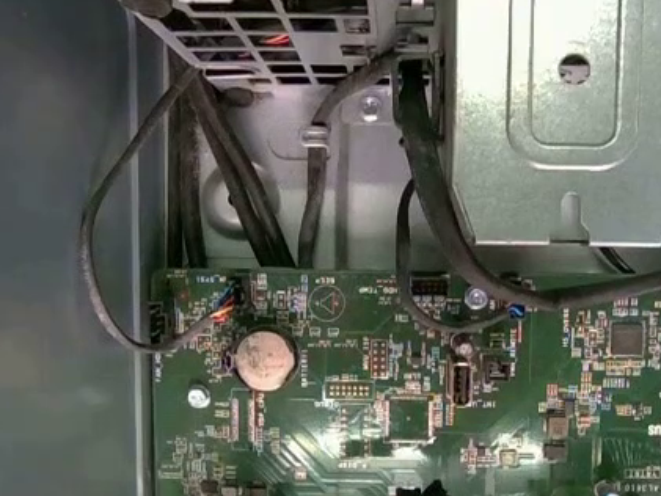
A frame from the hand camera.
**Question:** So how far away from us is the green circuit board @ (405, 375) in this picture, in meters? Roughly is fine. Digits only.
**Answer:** 0.21

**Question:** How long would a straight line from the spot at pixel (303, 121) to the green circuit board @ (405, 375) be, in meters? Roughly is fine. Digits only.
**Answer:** 0.10

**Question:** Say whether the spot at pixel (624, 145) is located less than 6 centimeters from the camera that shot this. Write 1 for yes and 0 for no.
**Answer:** 0

